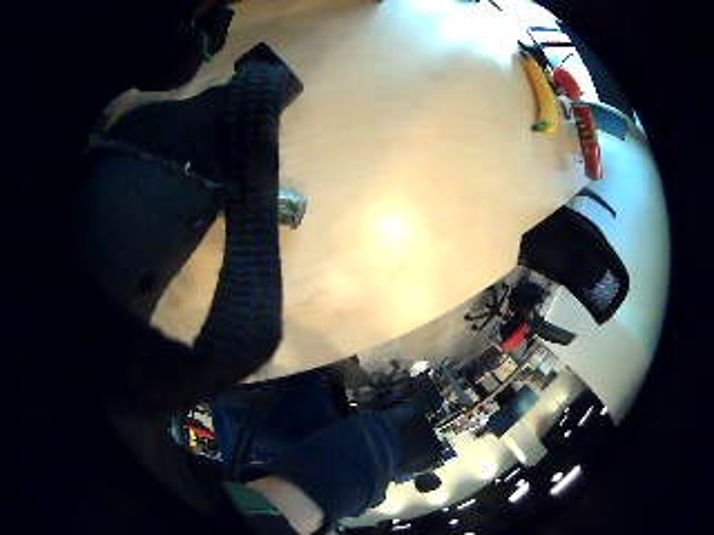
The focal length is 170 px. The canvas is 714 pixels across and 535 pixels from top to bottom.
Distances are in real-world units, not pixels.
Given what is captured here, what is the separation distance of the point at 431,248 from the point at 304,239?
0.310 ft

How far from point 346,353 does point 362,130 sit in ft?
0.562

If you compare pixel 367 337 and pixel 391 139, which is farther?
pixel 367 337

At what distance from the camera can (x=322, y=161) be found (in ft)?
0.302

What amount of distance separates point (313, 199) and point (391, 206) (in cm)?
5.0

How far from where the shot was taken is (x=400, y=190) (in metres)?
0.110

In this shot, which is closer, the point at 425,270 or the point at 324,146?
the point at 324,146

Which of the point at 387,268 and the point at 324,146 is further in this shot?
the point at 387,268

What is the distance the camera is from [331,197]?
9.9cm

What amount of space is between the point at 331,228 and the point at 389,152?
0.199 ft

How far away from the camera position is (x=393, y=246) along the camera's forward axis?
0.119m

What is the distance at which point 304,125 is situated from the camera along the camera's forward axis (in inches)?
3.27

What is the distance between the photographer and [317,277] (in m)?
0.110

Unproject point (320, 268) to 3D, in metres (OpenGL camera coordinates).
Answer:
(-0.026, -0.016, -0.109)

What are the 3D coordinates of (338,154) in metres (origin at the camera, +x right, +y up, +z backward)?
(-0.013, 0.052, -0.093)

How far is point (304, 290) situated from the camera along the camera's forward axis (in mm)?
110

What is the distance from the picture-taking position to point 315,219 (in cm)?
10.0

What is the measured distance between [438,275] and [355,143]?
121 mm

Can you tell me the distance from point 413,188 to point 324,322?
0.116m

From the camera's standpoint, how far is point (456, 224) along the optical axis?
130mm

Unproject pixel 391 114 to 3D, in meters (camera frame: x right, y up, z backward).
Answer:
(0.020, 0.083, -0.094)
